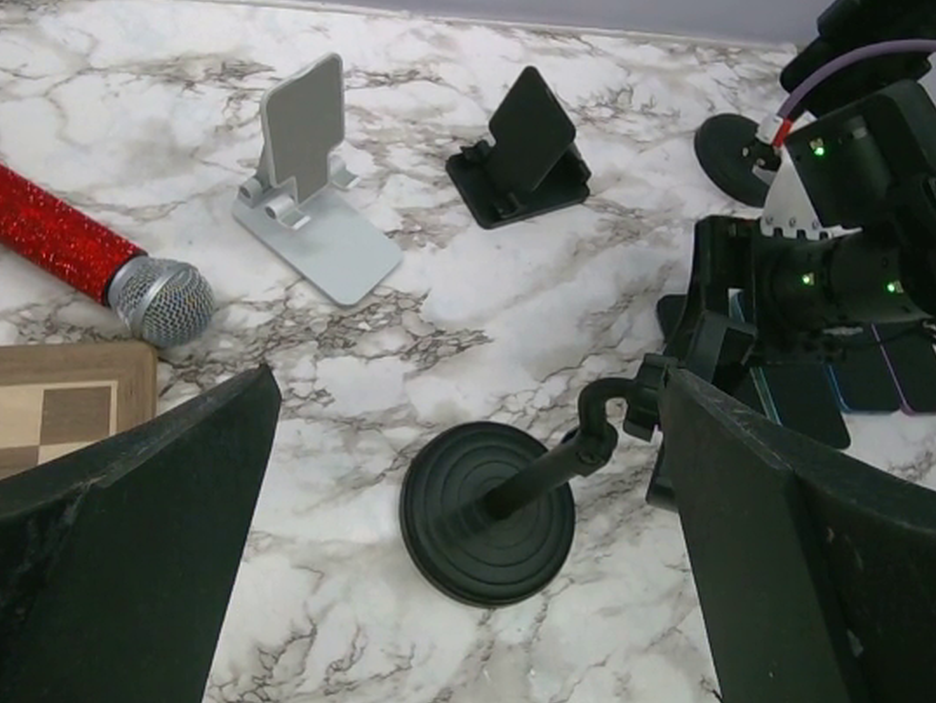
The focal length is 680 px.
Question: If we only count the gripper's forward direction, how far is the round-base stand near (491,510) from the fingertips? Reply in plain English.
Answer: The forward offset of the round-base stand near (491,510) from the gripper's fingertips along the approach axis is 8.5 centimetres.

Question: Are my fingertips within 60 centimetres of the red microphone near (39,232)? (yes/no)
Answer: Yes.

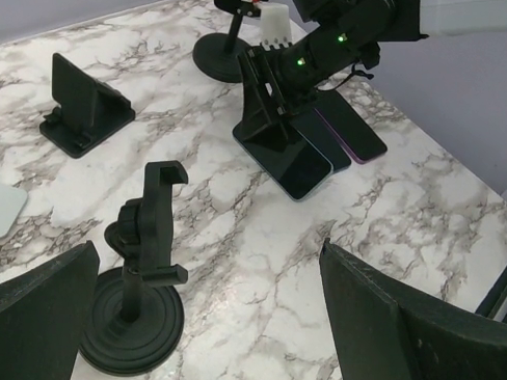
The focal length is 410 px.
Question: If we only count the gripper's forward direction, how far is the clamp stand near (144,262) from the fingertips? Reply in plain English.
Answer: The forward offset of the clamp stand near (144,262) from the gripper's fingertips along the approach axis is 4.5 centimetres.

